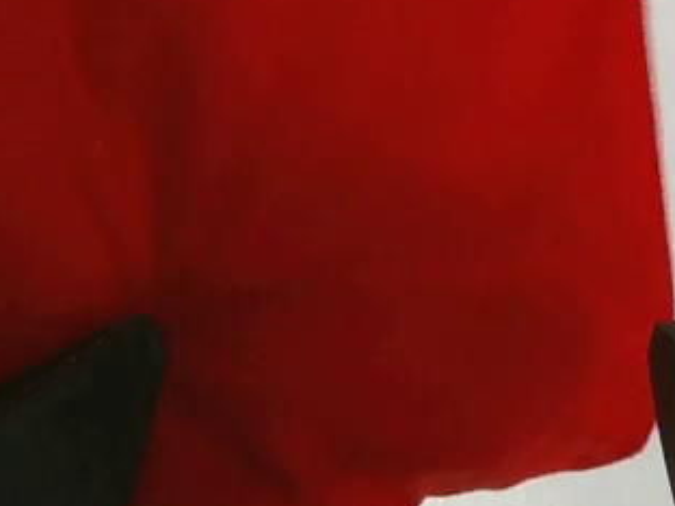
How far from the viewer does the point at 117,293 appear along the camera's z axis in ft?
0.46

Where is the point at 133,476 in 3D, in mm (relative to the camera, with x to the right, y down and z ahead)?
(-32, 36, 140)

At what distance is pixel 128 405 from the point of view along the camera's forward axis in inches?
5.46

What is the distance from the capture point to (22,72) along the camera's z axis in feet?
0.42

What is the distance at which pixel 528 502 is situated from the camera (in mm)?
328

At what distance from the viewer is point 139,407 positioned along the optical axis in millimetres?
143

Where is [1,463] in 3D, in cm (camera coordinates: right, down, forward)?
(-3.7, 2.4, 10.1)

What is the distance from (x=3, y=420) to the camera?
103mm

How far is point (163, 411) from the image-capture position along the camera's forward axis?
0.488 ft

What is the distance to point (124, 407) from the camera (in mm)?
137

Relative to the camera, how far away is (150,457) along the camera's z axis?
0.481 ft

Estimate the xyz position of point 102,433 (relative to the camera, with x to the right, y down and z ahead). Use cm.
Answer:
(-3.4, 2.6, 12.8)
